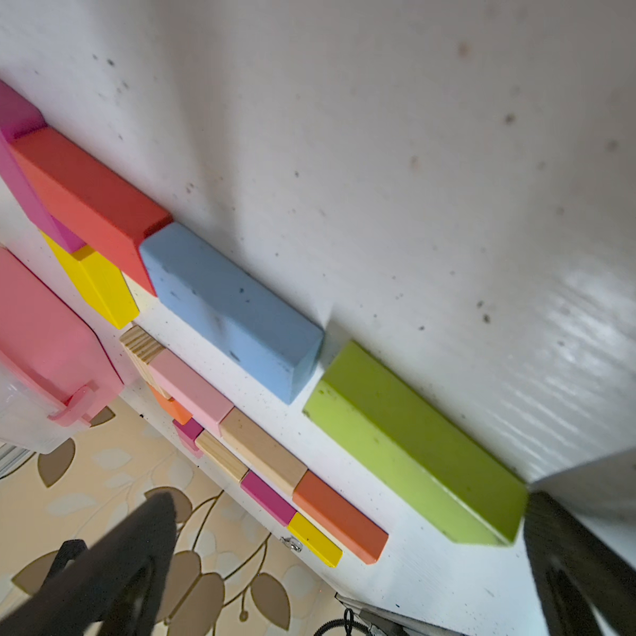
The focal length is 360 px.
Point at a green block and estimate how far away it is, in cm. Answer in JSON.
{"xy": [398, 435], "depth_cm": 8.9}
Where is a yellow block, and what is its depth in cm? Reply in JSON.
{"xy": [309, 535], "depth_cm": 33.9}
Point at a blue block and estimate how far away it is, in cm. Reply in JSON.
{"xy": [207, 290], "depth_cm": 10.2}
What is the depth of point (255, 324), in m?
0.099
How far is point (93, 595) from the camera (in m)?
0.068
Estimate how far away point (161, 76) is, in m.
0.074
